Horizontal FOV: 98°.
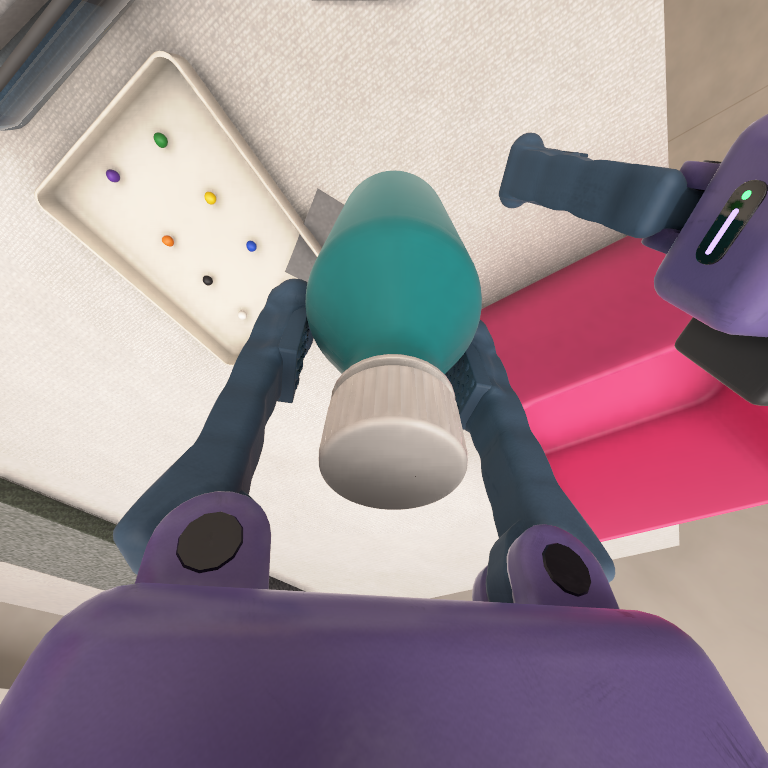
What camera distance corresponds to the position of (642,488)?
45.4 centimetres

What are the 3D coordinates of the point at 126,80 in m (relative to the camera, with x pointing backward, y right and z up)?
(-0.255, -0.199, 0.234)

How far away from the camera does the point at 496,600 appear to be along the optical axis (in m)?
0.069

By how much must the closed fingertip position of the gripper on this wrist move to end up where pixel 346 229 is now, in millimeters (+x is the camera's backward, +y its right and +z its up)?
(39, -10, 24)

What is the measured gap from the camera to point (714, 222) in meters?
0.085

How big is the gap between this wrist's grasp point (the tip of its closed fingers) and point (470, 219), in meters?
0.253

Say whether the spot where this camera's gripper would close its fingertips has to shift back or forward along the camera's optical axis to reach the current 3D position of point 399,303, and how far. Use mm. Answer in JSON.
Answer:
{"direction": "back", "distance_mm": 54}

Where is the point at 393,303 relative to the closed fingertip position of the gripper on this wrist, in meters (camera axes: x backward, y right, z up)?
(0.054, 0.004, -0.001)

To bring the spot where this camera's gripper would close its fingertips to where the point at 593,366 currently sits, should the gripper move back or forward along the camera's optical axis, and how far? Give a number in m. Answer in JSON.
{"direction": "forward", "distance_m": 0.123}

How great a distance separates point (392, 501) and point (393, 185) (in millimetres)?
119

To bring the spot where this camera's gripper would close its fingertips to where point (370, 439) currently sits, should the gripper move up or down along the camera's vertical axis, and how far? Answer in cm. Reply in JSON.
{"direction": "down", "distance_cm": 3.0}

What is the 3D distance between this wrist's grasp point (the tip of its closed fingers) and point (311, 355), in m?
0.310

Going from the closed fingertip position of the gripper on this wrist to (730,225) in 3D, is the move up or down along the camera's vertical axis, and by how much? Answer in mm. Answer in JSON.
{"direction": "up", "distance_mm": 18}

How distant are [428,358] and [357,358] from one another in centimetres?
1.6

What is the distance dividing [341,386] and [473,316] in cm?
5.2

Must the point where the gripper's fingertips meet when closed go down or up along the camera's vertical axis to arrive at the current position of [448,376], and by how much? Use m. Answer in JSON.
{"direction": "down", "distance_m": 0.018}

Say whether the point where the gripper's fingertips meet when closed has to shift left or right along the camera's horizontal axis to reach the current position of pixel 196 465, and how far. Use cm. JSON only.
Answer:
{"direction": "left", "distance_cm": 3.5}

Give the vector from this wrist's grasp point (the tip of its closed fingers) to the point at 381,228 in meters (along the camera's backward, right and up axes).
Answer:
(0.045, 0.001, 0.021)

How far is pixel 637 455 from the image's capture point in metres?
0.484

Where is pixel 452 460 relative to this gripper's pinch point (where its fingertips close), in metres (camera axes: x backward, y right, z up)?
(0.076, 0.013, -0.034)
